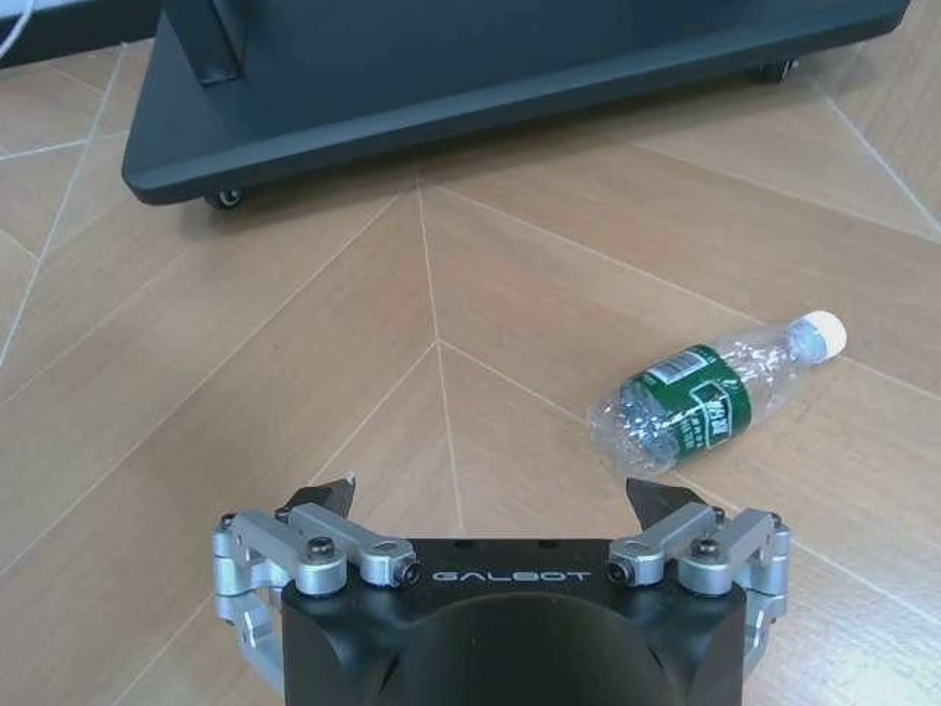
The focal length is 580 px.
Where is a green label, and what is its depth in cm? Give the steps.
Position in the image: (700, 393)
Opposite edges: (666, 360), (714, 445)
Size in pixels = √((714 − 666)² + (445 − 360)²) = 98 px
Actual size ≈ 5.7 cm
Distance = focal length × actual size / size in pixels = 580 × 5.7 / 98 = 33.7 cm
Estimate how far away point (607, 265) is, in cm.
47.2
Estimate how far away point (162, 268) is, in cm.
55.0
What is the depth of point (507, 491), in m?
0.380
